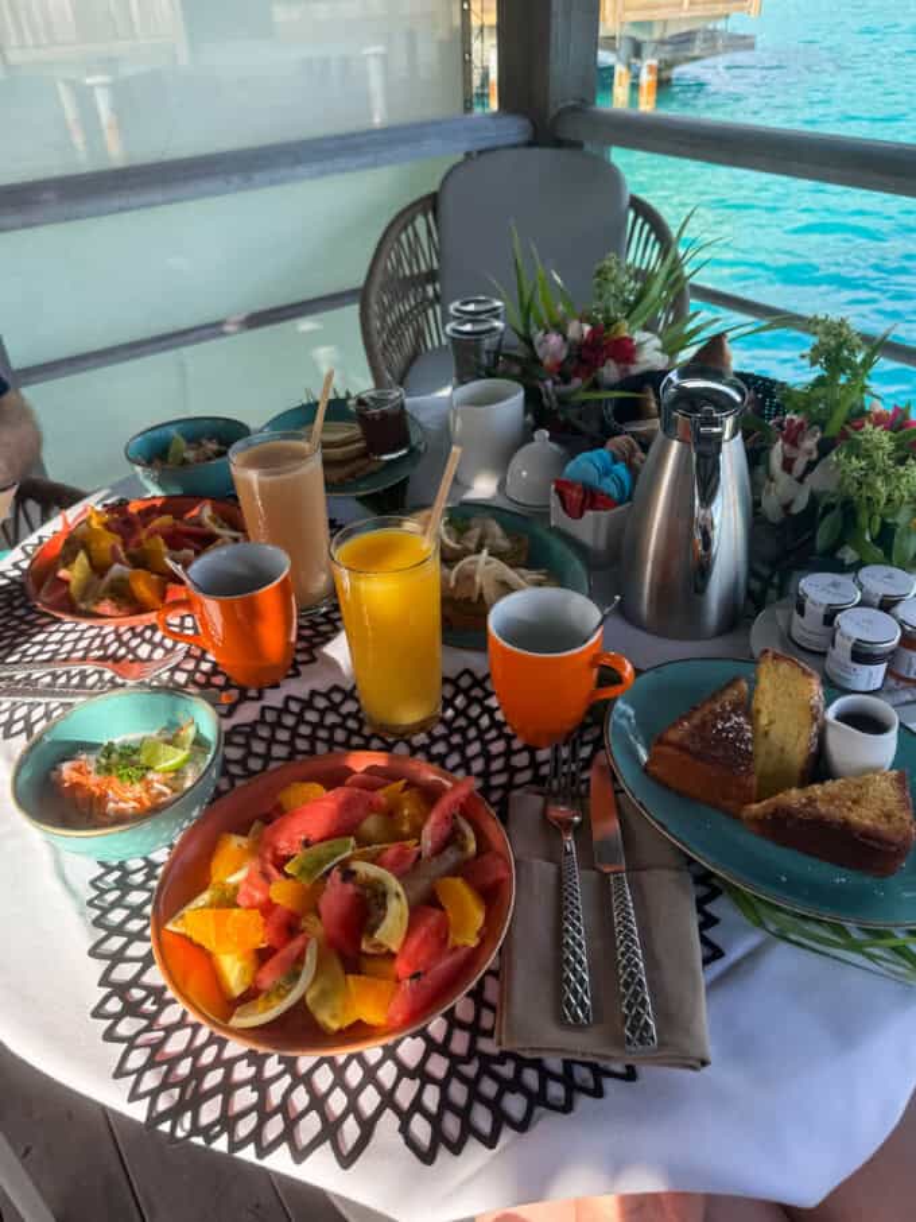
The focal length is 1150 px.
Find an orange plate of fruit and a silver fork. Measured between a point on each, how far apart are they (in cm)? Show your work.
Orange plate of fruit: pixel (333, 904), depth ≈ 68.1 cm
Silver fork: pixel (569, 885), depth ≈ 73.6 cm
Offset across the image ≈ 14.5 cm
Depth offset = 73.6 - 68.1 = 5.5 cm
Straight-line distance = √(offset across the image² + depth offset²) = √(14.5² + 5.5²) = 15.5 cm
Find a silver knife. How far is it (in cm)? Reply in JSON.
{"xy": [621, 911], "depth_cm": 71.8}
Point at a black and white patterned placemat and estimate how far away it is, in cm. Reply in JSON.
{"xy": [353, 1086], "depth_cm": 65.9}
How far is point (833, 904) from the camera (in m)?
0.725
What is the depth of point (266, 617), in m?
0.930
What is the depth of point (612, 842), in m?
0.770
